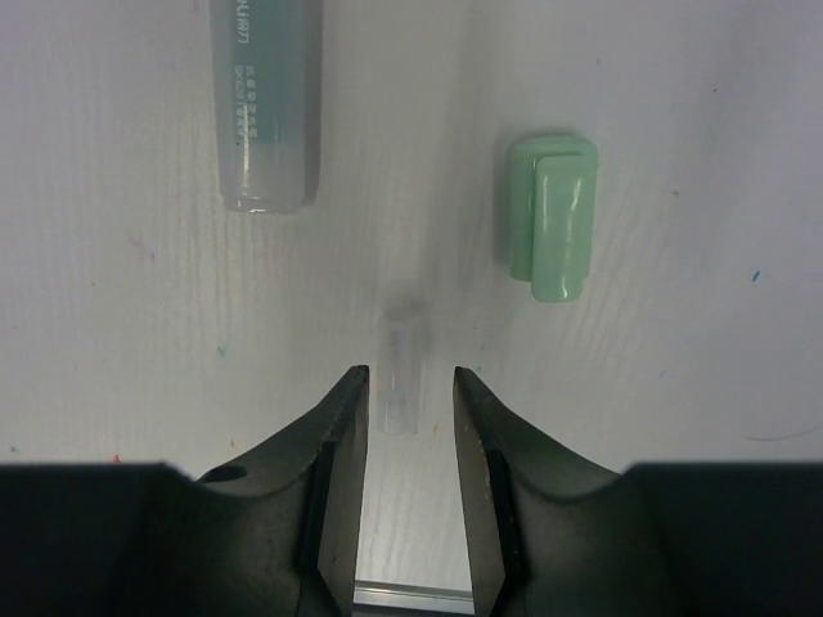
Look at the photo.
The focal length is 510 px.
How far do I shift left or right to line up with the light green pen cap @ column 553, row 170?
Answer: 3.8 centimeters to the right, more or less.
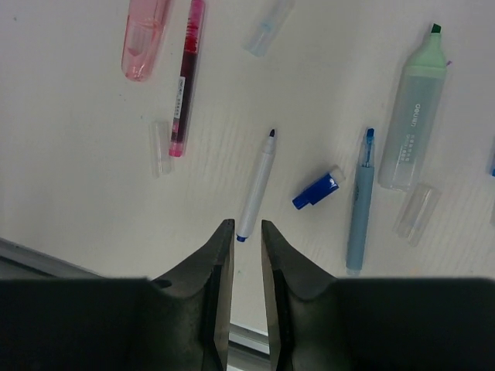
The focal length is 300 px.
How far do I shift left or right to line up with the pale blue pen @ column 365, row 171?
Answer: 8.0 centimeters to the right, more or less.
